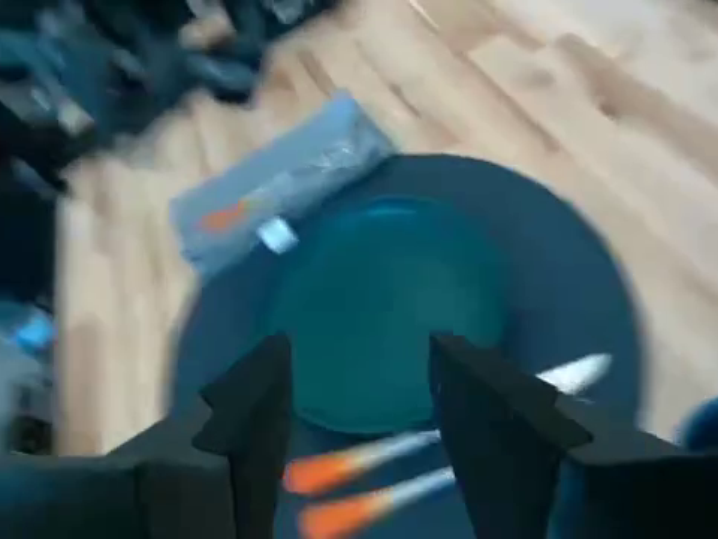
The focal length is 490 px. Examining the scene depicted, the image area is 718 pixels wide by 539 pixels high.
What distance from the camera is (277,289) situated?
17.74 inches

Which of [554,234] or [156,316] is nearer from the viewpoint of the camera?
[554,234]

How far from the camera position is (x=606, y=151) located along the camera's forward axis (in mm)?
415

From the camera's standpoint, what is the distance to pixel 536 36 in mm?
514

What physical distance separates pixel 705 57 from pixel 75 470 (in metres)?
0.54

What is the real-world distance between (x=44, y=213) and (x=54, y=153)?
92mm

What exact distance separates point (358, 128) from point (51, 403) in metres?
0.44

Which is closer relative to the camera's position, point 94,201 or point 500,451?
point 500,451

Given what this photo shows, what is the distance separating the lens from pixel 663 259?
0.36 m

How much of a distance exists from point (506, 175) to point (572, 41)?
0.574 ft

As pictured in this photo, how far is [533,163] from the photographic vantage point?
1.418ft

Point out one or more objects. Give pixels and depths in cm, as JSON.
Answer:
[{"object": "fork", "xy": [359, 461], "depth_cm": 34.7}]

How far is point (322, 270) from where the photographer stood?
1.458 feet

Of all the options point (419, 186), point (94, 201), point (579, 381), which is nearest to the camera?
point (579, 381)

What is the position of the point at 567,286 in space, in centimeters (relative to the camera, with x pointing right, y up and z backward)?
(15.1, -1.3, -36.6)

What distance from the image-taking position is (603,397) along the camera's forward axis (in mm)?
321

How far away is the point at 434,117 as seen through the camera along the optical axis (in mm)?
500

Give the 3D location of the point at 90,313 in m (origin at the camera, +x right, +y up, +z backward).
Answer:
(-0.306, -0.050, -0.527)
